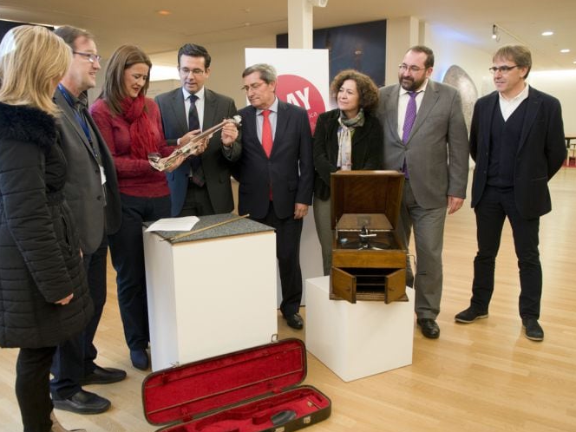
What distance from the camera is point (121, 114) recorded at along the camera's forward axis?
7.73 ft

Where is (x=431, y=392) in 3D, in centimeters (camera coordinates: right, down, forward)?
(70, 86, 237)

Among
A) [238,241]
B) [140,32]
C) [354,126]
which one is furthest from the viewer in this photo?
[140,32]

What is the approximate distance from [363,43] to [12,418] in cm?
844

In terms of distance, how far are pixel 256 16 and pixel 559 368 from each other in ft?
24.3

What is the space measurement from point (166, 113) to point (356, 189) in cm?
115

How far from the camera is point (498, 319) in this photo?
328cm

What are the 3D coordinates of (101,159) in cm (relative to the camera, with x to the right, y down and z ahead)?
(-85, -26, 217)

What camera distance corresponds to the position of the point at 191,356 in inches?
84.6

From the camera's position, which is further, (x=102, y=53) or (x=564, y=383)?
(x=102, y=53)

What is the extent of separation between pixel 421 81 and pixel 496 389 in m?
1.70

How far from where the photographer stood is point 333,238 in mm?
2588

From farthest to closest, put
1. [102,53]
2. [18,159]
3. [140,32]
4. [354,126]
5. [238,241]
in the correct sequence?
[102,53]
[140,32]
[354,126]
[238,241]
[18,159]

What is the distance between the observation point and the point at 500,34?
33.1ft

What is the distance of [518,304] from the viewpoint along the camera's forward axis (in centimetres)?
349

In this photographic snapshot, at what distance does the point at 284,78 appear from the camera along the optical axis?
3.65m

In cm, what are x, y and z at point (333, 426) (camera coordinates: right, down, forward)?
(20, 92, 211)

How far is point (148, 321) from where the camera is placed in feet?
8.45

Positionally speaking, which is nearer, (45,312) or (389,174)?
(45,312)

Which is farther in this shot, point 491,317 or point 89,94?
point 89,94

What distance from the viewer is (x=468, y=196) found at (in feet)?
29.3

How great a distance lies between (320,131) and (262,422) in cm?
172

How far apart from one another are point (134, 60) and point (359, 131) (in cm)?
132
